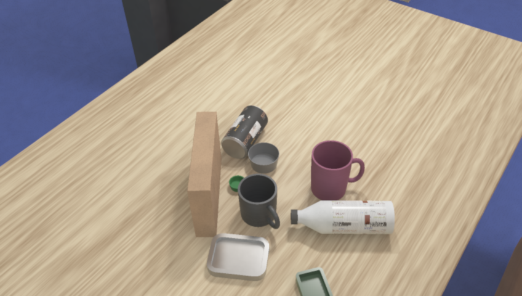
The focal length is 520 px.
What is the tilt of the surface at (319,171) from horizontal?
about 90 deg

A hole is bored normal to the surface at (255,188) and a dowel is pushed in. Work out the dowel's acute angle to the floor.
about 1 deg

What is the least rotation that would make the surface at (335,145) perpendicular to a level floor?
about 1 deg

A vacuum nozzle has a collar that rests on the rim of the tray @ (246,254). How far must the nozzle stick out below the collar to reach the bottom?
about 0.009 m

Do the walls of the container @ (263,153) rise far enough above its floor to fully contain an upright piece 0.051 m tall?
nope

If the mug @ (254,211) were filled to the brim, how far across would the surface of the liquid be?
about 0.070 m

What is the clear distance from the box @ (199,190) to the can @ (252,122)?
about 0.011 m

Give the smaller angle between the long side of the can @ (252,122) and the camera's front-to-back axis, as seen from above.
about 26 deg

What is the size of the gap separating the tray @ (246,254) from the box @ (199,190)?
about 0.006 m

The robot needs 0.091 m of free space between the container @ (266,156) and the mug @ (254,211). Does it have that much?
nope

